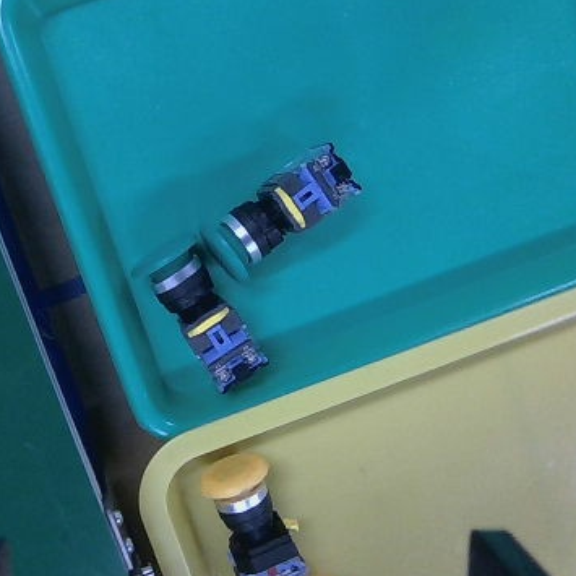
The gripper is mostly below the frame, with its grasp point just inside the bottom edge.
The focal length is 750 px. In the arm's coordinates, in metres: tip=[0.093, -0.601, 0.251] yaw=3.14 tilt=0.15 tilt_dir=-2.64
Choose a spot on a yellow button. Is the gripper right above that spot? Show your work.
Yellow button: at (234, 476)
Spot straight below the gripper: (143, 377)
Offset right in the picture ≈ 0.046 m
Offset up in the picture ≈ -0.053 m
Picture right, in the arm's axes = (cos(yaw), sin(yaw)) = (cos(3.14), sin(3.14)) = (-1.000, 0.002)
Picture up, in the arm's axes = (-sin(yaw), cos(yaw)) = (-0.002, -1.000)
Move = offset right * picture right + offset up * picture up = 0.046 * (-1.000, 0.002) + (-0.053) * (-0.002, -1.000) = (-0.046, 0.053) m
Goal = tip + move = (0.093, -0.601) + (-0.046, 0.053) = (0.047, -0.548) m
Length of the move = sqrt((-0.046)^2 + 0.053^2) = 0.070 m
Lined up (within 0.02 m)? 0.070 >= 0.02, so no
